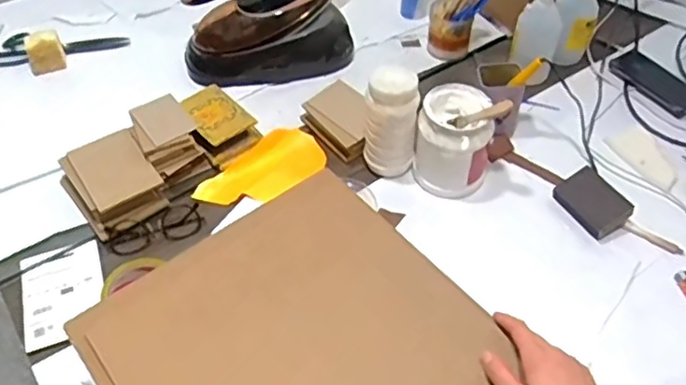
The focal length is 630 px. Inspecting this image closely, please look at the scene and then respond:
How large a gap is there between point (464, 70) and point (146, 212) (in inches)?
25.51

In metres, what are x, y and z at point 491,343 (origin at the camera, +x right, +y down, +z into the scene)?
(0.149, 0.152, 0.638)

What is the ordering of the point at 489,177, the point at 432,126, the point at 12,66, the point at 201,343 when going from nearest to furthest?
1. the point at 201,343
2. the point at 432,126
3. the point at 489,177
4. the point at 12,66

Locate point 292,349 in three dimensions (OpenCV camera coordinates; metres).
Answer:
(-0.050, 0.157, 0.646)

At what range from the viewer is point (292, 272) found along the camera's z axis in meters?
0.679

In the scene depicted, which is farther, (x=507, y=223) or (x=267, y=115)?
(x=267, y=115)

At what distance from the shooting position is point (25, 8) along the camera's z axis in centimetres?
132.7

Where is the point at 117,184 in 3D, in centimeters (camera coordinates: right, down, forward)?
(-33.1, -1.2, 93.7)

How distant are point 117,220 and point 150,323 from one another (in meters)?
0.317

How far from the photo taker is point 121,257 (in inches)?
36.23

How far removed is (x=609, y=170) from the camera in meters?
1.011

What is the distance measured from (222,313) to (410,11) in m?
0.834

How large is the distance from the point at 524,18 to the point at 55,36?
0.864 metres

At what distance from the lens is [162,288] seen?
669mm

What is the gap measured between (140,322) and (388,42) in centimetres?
80.5

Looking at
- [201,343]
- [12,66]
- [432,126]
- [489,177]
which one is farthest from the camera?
[12,66]

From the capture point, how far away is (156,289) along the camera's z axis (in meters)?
0.668

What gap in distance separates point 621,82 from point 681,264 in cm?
40.9

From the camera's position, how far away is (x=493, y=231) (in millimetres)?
985

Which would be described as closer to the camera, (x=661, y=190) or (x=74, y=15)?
(x=661, y=190)

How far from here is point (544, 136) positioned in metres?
1.073

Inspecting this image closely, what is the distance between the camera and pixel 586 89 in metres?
1.165

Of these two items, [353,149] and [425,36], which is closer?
[353,149]
